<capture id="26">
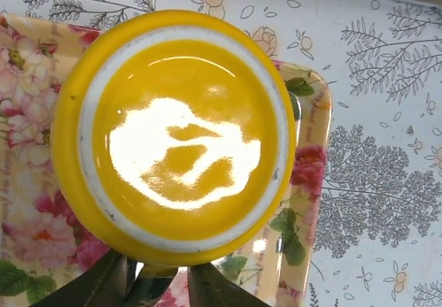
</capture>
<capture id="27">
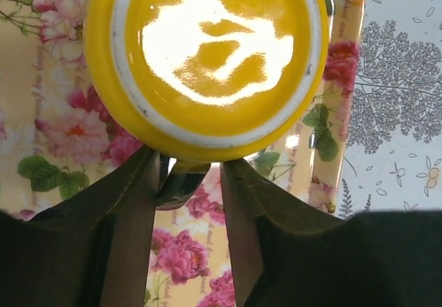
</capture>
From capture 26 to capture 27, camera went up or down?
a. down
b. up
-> a. down
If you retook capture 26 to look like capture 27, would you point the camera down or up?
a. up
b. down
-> b. down
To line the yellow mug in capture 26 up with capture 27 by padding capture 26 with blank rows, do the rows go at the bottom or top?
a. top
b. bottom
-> b. bottom
